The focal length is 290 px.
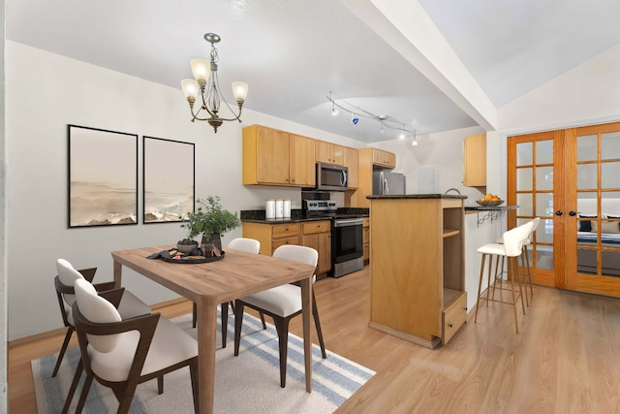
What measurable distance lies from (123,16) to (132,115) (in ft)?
3.62

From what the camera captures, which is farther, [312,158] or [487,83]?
[312,158]

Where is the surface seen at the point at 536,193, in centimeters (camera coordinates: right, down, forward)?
(298, -18, 377)

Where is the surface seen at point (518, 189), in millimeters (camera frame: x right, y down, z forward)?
(2843, -237, 3887)

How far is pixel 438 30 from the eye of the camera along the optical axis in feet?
7.23

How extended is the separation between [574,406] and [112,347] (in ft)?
7.76

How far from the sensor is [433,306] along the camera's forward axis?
7.15 ft

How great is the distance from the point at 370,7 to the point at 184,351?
1936 millimetres

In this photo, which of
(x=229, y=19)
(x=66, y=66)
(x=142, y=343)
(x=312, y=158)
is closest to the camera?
(x=142, y=343)

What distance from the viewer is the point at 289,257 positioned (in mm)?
2195

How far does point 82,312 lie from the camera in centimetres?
117

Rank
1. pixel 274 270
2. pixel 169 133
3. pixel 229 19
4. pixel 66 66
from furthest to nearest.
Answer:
1. pixel 169 133
2. pixel 66 66
3. pixel 229 19
4. pixel 274 270

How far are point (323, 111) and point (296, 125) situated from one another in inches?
28.2

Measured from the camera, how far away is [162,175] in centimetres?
308

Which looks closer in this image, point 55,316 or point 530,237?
point 55,316

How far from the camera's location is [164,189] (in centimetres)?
310

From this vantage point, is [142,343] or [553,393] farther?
[553,393]

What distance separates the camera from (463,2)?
76.7 inches

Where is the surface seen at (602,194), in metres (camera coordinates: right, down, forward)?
(3.44, -0.15, 3.36)

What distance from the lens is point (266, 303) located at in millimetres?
1855

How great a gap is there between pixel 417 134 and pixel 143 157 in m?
4.42

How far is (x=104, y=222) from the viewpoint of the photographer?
8.87 feet

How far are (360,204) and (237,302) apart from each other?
3.61 m
